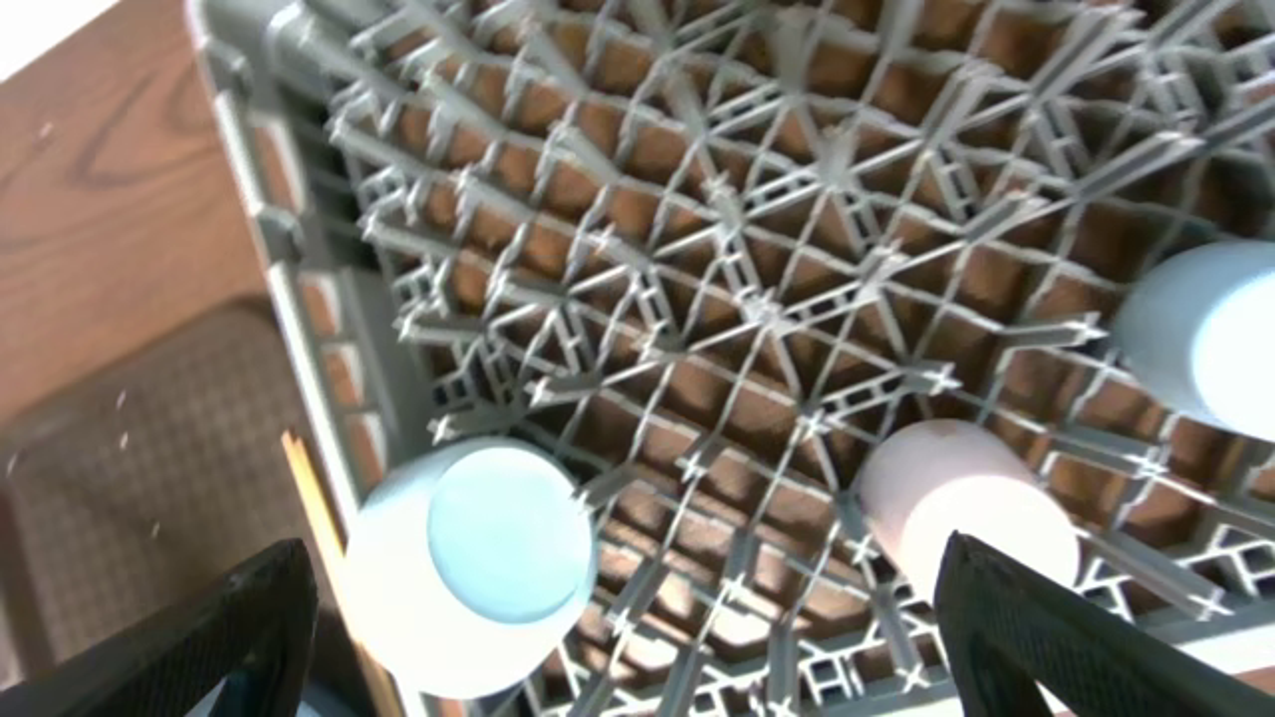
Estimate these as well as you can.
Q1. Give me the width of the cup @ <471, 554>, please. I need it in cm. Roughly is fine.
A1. 11 cm

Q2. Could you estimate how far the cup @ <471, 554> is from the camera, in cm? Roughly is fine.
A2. 28 cm

